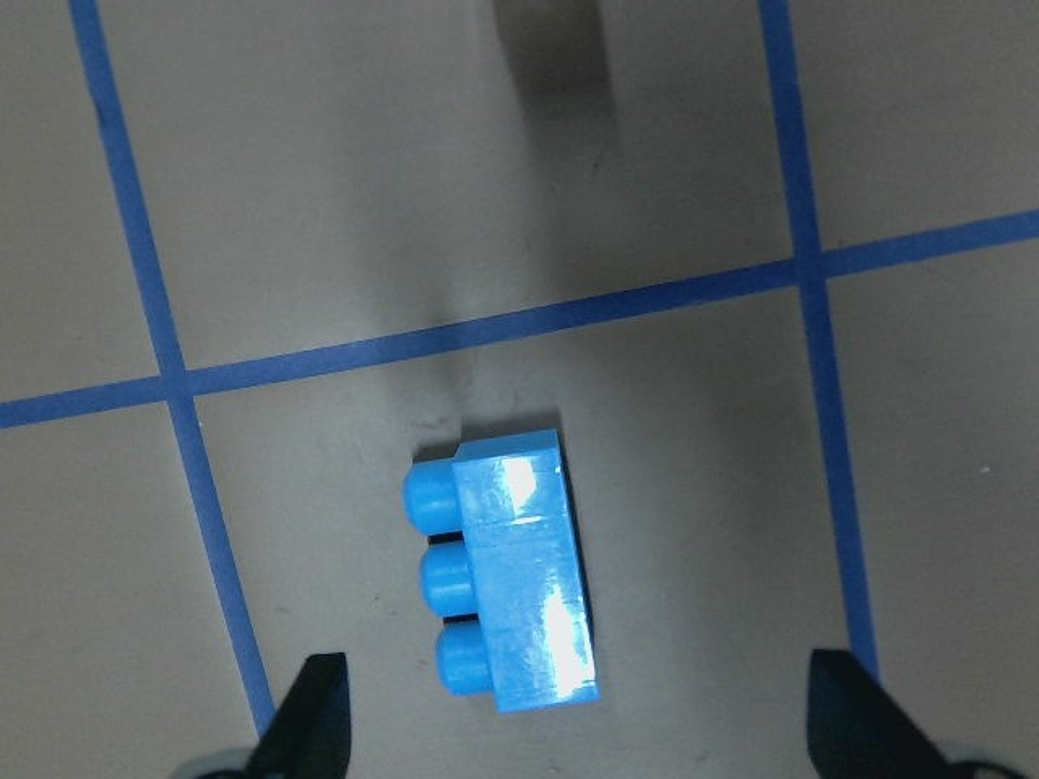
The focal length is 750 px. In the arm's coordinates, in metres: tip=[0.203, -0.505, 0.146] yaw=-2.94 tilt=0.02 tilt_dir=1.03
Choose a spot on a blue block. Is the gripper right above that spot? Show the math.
Blue block: at (512, 585)
Where the gripper would land: (566, 525)
Error right in the picture: about -0.020 m
Error up in the picture: about -0.021 m
Picture right, in the arm's axes = (cos(yaw), sin(yaw)) = (cos(-2.94), sin(-2.94)) = (-0.980, -0.200)
Picture up, in the arm's axes = (-sin(yaw), cos(yaw)) = (0.200, -0.980)
Move = error right * picture right + error up * picture up = -0.020 * (-0.980, -0.200) + (-0.021) * (0.200, -0.980) = (0.015, 0.025) m
Target = tip + move = (0.203, -0.505) + (0.015, 0.025) = (0.218, -0.480) m
Length of the move = sqrt(0.015^2 + 0.025^2) = 0.029 m
Lined up (within 0.02 m)? 0.029 >= 0.02, so no
